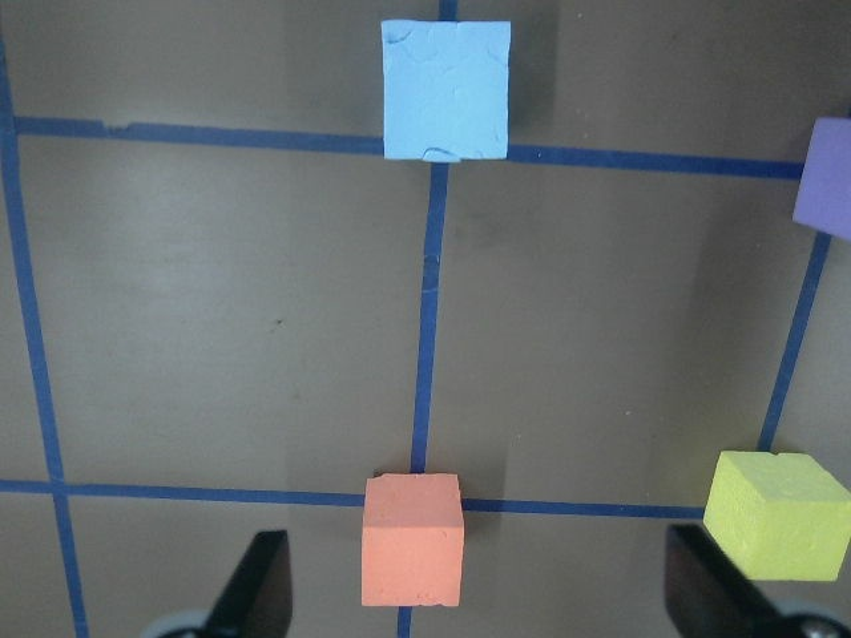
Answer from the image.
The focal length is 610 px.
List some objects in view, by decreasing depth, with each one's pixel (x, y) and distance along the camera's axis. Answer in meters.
1. yellow foam cube: [774, 516], 0.372 m
2. orange foam cube: [412, 540], 0.370 m
3. light blue foam cube: [446, 84], 0.286 m

